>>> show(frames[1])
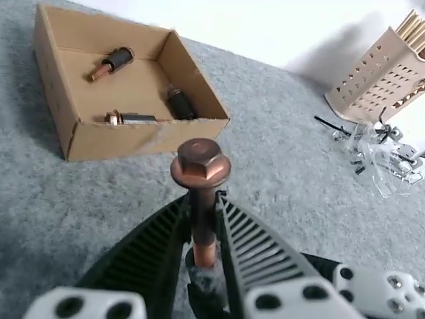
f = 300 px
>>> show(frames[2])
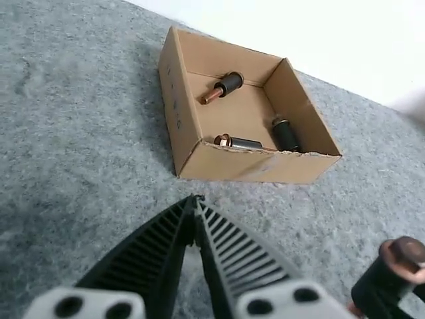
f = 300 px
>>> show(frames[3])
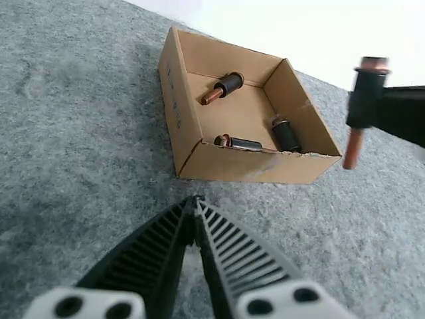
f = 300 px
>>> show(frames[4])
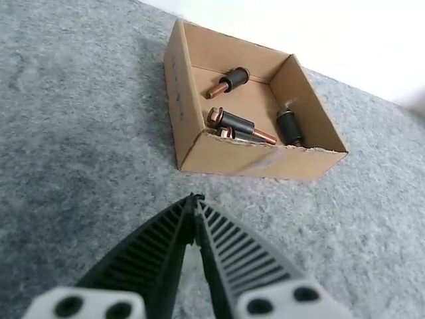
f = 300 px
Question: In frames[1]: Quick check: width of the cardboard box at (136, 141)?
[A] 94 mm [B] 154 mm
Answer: B

